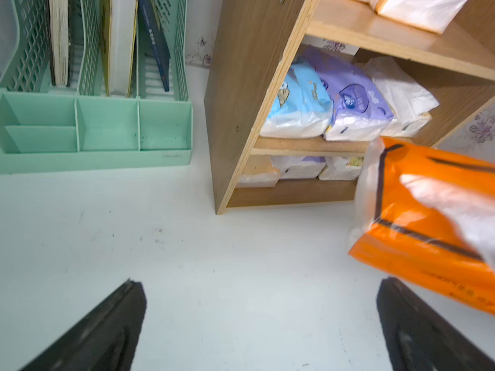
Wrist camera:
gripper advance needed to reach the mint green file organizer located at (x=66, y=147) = 10.9 inches
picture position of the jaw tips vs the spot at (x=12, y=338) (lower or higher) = higher
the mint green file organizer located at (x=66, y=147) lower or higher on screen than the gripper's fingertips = higher
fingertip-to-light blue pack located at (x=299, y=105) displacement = right 1.7 inches, up 0.0 inches and forward 8.8 inches
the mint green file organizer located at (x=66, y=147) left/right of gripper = left
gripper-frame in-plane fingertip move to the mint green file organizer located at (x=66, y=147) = left 11.8 inches and down 3.1 inches
